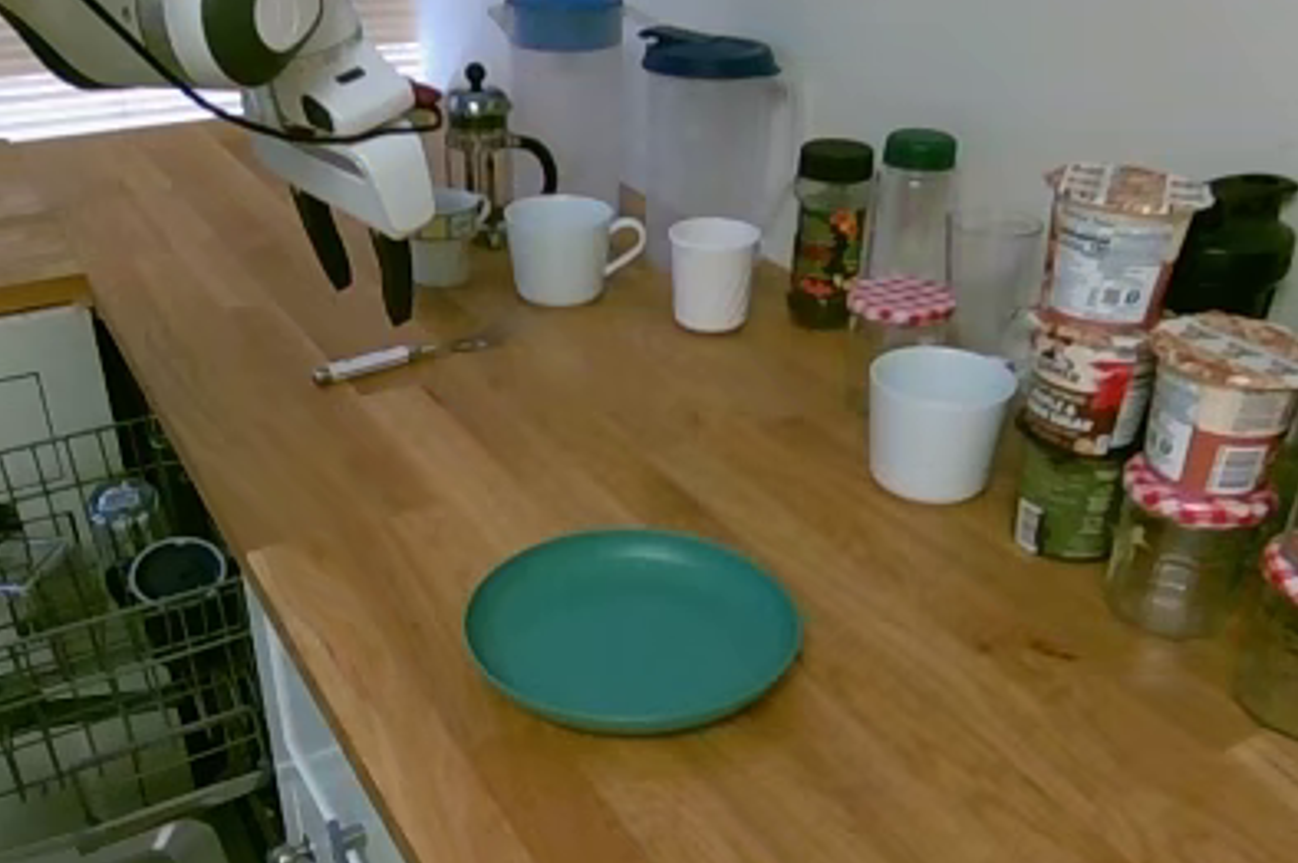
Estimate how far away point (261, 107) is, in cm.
87.9
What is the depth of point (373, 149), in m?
0.853
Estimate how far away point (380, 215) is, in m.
0.893
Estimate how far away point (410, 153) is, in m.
0.867
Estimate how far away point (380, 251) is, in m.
0.941
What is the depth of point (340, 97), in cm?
84.2
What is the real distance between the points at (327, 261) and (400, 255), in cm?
10.6
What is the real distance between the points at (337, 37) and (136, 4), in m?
0.144
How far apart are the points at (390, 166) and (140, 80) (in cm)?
16.4
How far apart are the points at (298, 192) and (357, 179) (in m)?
0.122
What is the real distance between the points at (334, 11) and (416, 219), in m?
0.142
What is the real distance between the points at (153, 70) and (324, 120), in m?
0.115
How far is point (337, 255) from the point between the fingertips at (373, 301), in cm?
4.9
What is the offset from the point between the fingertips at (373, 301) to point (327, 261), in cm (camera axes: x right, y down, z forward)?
-3.7, -3.2, 0.0
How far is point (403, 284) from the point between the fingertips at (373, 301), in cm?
6.4
